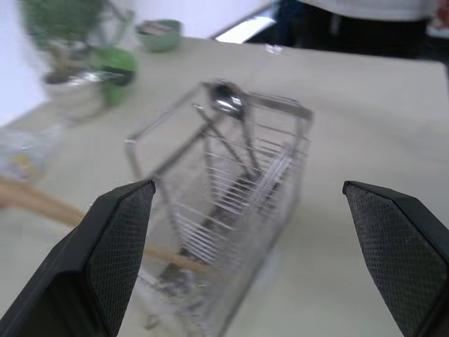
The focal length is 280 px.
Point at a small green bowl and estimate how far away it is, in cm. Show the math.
Location: (159, 34)
Opposite edges: (137, 36), (180, 36)
Span in pixels = 180 − 137 = 43 px
Real span ≈ 12.1 cm
Distance from the camera = focal length × real span ÷ span in pixels = 280 × 12.1 ÷ 43 = 78.8 cm
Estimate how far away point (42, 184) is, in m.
0.424
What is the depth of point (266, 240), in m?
0.317
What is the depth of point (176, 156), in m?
0.236
